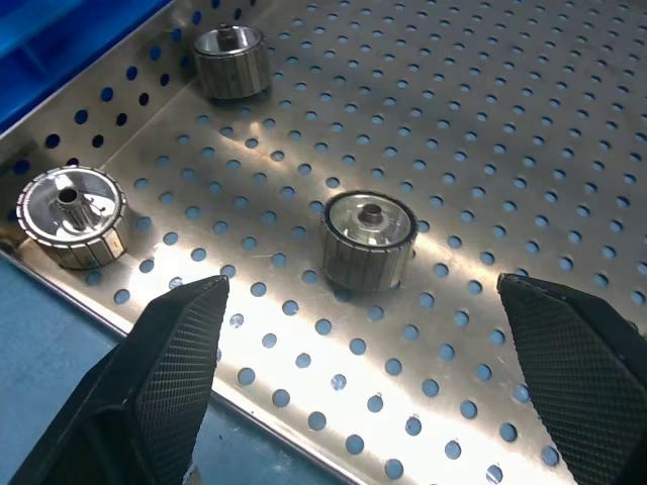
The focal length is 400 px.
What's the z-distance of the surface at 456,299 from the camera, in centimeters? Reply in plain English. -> From where the picture was taken, the surface at 456,299 is about 17.1 cm away.
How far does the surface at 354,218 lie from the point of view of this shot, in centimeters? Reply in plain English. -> From where the picture was taken, the surface at 354,218 is about 15.5 cm away.
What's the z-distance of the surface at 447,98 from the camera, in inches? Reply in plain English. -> The estimated depth of the surface at 447,98 from the camera is 9.0 in.
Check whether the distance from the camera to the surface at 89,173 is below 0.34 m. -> yes
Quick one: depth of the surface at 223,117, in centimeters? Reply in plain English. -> From where the picture was taken, the surface at 223,117 is about 21.3 cm away.
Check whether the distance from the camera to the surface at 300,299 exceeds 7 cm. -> yes
